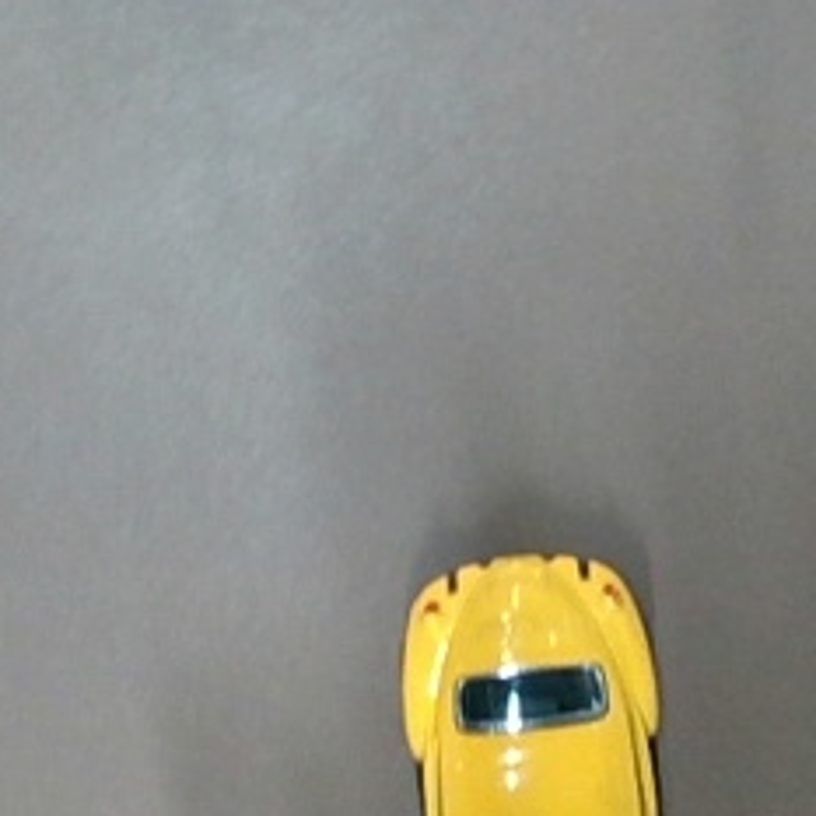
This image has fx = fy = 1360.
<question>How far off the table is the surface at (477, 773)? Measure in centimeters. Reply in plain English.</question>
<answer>Relative to the table, the height of the surface at (477, 773) is 3 centimeters.</answer>
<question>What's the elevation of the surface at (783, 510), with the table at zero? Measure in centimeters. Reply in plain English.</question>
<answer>Relative to the table, the height of the surface at (783, 510) is 0 centimeters.</answer>
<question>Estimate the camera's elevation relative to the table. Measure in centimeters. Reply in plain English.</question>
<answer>The lens's height over the table is 26 centimeters.</answer>
